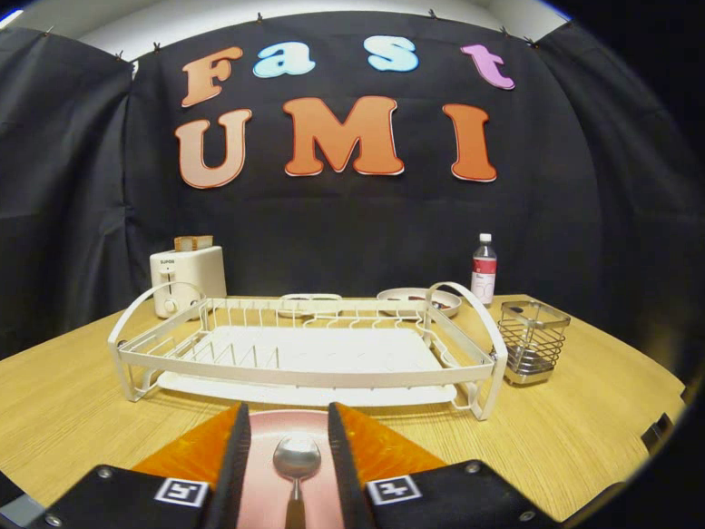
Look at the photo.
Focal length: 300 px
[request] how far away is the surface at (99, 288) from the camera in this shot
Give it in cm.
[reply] 69 centimeters
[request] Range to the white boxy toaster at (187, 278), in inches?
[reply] 20 inches
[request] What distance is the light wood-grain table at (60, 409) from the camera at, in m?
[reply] 0.16 meters
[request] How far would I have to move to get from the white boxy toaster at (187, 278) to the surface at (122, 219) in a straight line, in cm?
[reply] 57 centimeters
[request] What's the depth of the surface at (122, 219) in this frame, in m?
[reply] 0.79 meters
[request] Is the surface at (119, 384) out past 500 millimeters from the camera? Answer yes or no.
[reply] no
